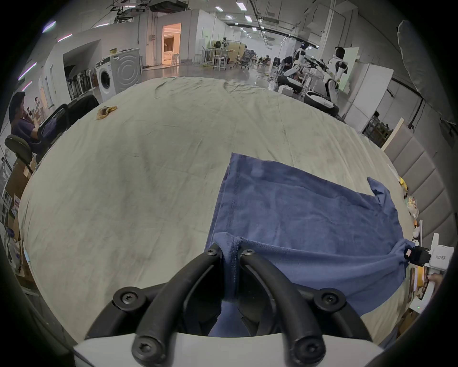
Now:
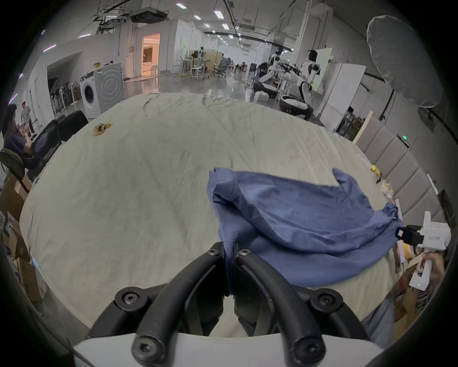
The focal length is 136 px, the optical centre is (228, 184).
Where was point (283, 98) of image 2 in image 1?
[308, 94]
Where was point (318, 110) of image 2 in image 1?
[343, 111]
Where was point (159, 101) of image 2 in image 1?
[174, 84]
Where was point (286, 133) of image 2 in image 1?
[320, 130]
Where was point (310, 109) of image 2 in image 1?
[335, 108]
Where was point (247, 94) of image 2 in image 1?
[270, 87]
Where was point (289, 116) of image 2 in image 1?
[320, 112]
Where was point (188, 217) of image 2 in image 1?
[188, 239]
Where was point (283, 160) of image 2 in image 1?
[320, 163]
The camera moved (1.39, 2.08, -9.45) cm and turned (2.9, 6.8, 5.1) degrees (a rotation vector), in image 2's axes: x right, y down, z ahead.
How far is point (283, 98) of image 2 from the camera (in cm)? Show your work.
Same point in image 1: (308, 94)
Lens distortion: too large to triangulate
Estimated depth ≈ 236.6 cm
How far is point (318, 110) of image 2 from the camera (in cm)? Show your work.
Same point in image 1: (343, 111)
Lens distortion: too large to triangulate
Estimated depth ≈ 272.3 cm
